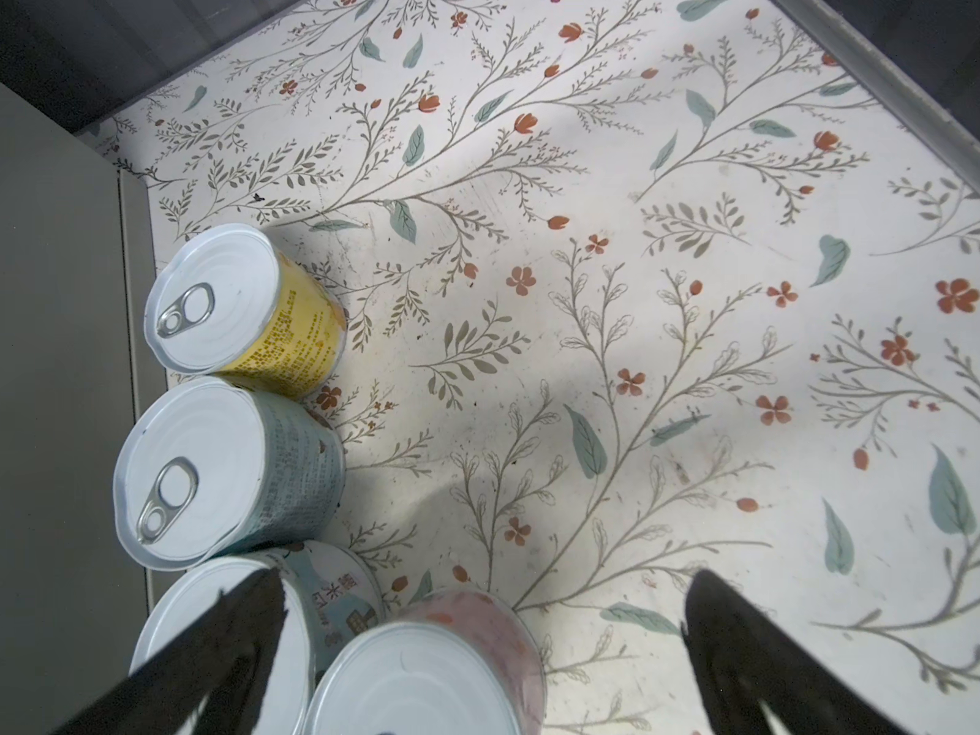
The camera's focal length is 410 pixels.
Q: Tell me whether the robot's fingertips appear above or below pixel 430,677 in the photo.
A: Above.
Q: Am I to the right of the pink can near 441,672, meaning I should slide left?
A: Yes.
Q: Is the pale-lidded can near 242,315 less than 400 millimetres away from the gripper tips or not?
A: Yes.
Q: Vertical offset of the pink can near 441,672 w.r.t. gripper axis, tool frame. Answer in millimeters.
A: 58 millimetres down.
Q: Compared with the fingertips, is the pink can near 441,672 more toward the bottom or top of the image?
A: Bottom.
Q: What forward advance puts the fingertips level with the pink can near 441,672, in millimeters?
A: About 15 millimetres.
